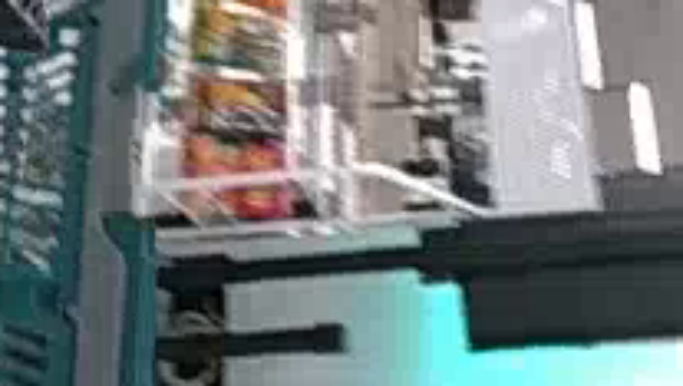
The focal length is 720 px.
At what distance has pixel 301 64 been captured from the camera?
143.2 cm

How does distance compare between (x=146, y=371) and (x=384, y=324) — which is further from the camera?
(x=384, y=324)

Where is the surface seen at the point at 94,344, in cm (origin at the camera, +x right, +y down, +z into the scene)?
(-13.7, 8.4, 39.0)

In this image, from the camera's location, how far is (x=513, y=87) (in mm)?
1488

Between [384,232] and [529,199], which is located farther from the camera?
[384,232]

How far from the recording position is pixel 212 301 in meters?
2.290

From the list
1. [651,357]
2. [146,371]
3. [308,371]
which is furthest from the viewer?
[308,371]

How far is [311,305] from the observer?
220.5cm

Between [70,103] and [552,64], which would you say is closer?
[70,103]

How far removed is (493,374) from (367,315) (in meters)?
0.406

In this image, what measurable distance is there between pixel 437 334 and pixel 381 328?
0.168 metres

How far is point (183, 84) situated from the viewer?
5.022 ft

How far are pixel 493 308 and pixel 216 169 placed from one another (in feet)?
2.042

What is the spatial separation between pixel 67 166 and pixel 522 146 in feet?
3.754

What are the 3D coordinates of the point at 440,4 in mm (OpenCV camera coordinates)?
(1119, -2120, 8254)

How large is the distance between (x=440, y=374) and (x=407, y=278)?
29.9 cm

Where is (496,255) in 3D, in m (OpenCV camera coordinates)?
(0.292, 0.119, 1.348)

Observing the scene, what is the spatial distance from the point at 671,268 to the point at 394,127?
6804 mm

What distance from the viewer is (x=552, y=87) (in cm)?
146.9

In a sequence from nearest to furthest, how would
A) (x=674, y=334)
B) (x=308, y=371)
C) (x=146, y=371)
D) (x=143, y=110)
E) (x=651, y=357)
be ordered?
(x=146, y=371) → (x=143, y=110) → (x=674, y=334) → (x=651, y=357) → (x=308, y=371)

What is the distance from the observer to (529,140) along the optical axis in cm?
144.4

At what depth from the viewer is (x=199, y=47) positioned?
1.572 meters

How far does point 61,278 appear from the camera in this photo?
40.9 centimetres
